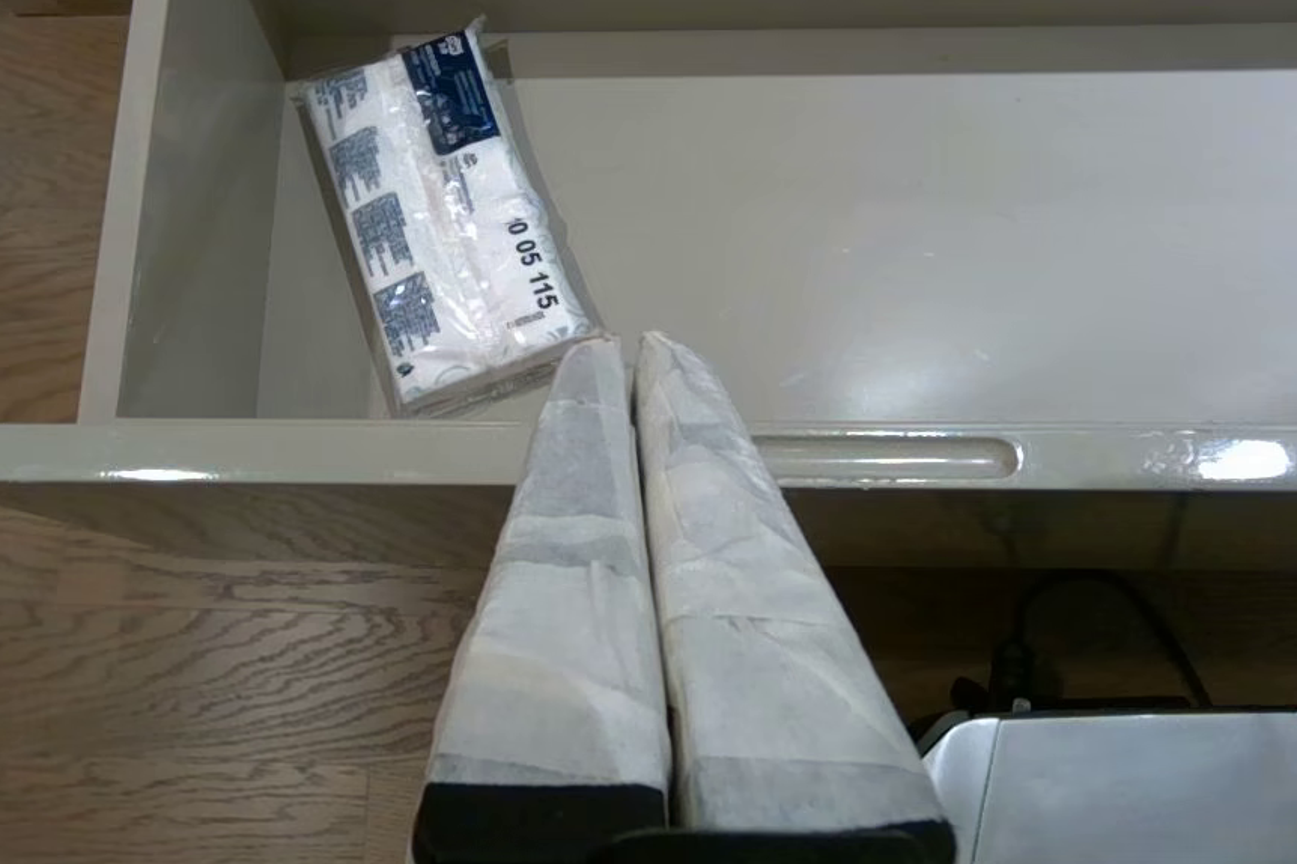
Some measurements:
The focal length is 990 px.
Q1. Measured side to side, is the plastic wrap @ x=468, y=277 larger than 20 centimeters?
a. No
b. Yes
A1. a

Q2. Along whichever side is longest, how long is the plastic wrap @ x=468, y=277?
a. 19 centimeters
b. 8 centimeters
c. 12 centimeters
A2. a

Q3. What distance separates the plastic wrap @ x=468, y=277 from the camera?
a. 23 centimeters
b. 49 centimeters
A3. b

